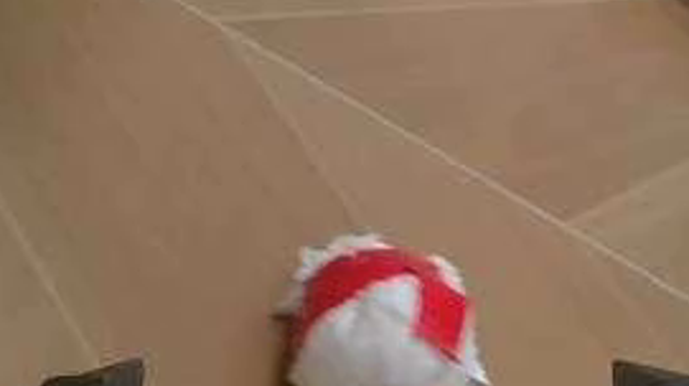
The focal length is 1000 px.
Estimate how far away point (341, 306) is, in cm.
28.6
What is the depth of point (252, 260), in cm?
33.5
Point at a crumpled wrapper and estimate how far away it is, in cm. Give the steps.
Location: (382, 349)
Endpoints: (284, 372), (475, 328)
Span in the image = sqrt((475 - 284)^2 + (372 - 328)^2) = 196 px
Actual span: about 5.7 cm
Depth = focal length * actual span / span in the image = 1000 * 5.7 / 196 = 29.1 cm
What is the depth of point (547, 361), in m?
0.40
